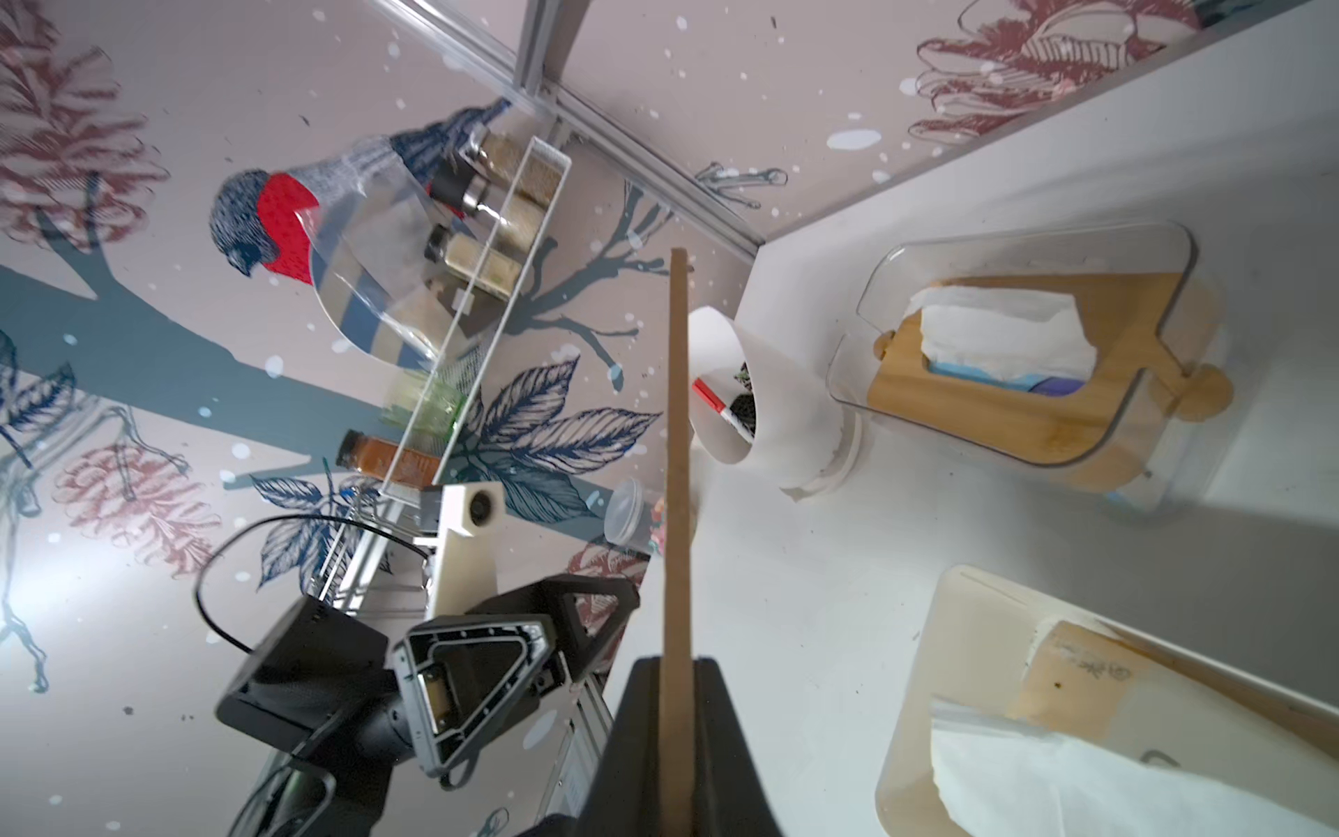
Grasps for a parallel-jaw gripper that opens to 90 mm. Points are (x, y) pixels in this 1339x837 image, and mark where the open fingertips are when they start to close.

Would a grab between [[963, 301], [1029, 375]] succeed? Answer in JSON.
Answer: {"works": false, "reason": "finger_hits_object"}

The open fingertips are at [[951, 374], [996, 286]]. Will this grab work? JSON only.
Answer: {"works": true}

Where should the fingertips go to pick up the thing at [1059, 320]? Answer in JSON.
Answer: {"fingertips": [[955, 389], [1032, 276]]}

